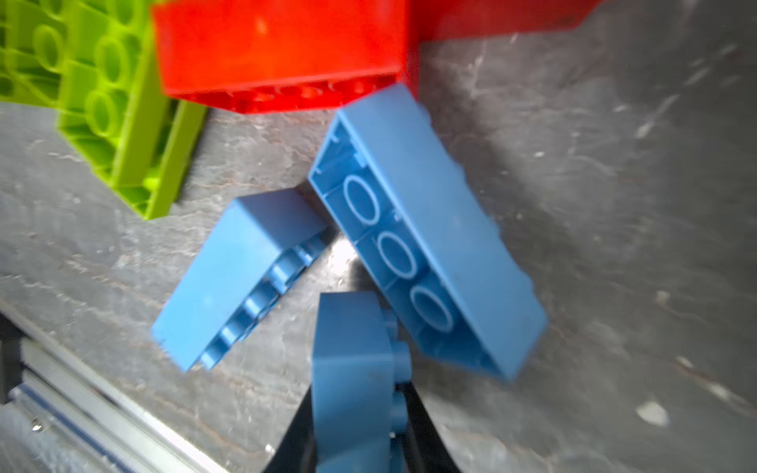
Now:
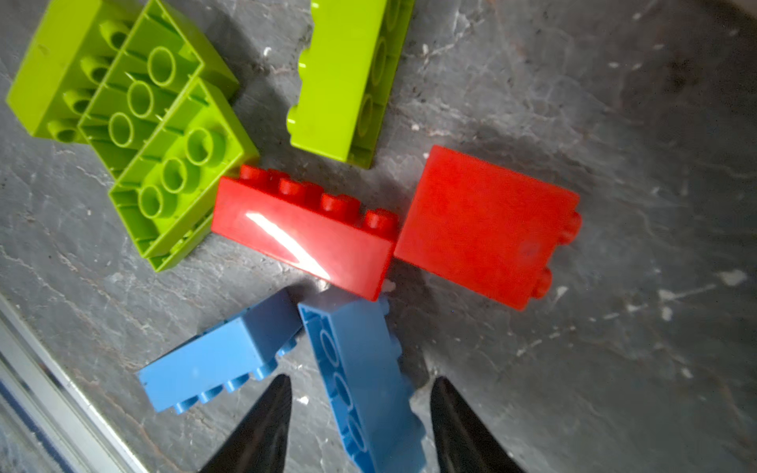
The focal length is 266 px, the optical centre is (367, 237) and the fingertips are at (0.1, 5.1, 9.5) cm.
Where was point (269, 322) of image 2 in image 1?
[277, 209]
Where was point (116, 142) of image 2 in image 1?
[49, 67]
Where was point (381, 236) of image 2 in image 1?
out of view
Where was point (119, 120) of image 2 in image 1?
[45, 38]
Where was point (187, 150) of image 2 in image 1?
[118, 20]
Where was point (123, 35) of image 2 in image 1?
out of view
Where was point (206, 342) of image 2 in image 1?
[208, 255]
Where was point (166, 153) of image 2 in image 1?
[97, 45]
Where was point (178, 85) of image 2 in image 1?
out of view
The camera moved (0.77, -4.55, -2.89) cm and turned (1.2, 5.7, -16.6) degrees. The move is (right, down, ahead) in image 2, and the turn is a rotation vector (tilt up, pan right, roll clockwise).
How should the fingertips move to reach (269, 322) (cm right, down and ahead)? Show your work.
Match in image 1: (277, 209)
Lens distortion: small
Corrected for the turn = (277, 209) rotated by (-1.2, -5.7, 16.6) degrees = (259, 184)
Shift in y = 184 - 322 = -138 px
Pixels from centre = 184 - 237 = -53 px
Depth = (focal length * move down - pixels from centre * move ahead) / shift = (266 * (-4.55) - (-53) * (-2.89)) / (-138) = (-1210.3 - 153.17) / (-138) = -1363.47 / (-138) = 9.9 cm
Right of the camera ~ -3.6 cm
Down from the camera ~ 3.0 cm
From the fingertips = (right, down, depth) - fingertips = (-3.6, 3.0, 9.9) - (0.1, 5.1, 9.5) = (-3.7, -2.1, 0.4) cm
Would closing now pinch that exact spot? maybe
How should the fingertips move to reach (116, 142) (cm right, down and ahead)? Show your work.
Match in image 1: (49, 67)
Lens distortion: small
Corrected for the turn = (49, 67) rotated by (-1.2, -5.7, 16.6) degrees = (55, -42)
Shift in y = -42 - 142 = -184 px
Pixels from centre = -42 - 237 = -279 px
Depth = (focal length * move down - pixels from centre * move ahead) / shift = (266 * (-4.55) - (-279) * (-2.89)) / (-184) = (-1210.3 - 806.31) / (-184) = -2016.61 / (-184) = 11.0 cm
Right of the camera ~ -10.4 cm
Down from the camera ~ -3.7 cm
From the fingertips = (right, down, depth) - fingertips = (-10.4, -3.7, 11.0) - (0.1, 5.1, 9.5) = (-10.5, -8.8, 1.5) cm
Would closing now pinch that exact spot? no
